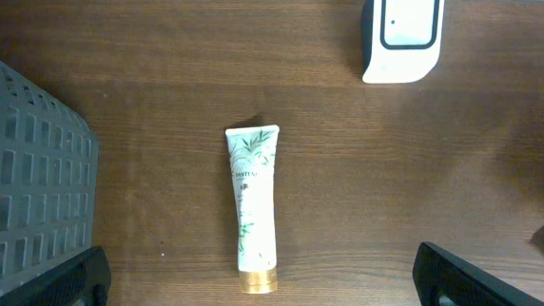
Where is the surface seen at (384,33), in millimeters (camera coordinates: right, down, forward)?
(144, -153, 396)

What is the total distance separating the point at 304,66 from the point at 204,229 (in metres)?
0.276

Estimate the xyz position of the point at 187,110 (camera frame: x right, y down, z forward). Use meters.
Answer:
(-0.122, -0.061, 0.443)

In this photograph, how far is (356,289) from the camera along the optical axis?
42.3cm

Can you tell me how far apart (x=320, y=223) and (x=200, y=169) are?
18.5 cm

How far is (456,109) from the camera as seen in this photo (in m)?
0.460

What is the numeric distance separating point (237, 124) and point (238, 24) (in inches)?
6.04

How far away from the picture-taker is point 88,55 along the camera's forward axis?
44.6 cm

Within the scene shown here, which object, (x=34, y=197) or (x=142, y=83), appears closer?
(x=34, y=197)

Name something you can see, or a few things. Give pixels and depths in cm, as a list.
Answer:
- white tube [255, 204]: 38.9 cm

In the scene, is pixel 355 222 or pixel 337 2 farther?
pixel 337 2

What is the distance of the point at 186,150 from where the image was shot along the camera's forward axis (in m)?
0.435

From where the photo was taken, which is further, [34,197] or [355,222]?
[355,222]

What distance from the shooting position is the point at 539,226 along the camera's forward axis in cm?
44.4

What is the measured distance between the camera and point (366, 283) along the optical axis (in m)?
0.424

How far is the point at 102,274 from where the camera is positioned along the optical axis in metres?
0.091

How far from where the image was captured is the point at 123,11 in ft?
1.499

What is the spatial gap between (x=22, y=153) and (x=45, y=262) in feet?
0.388
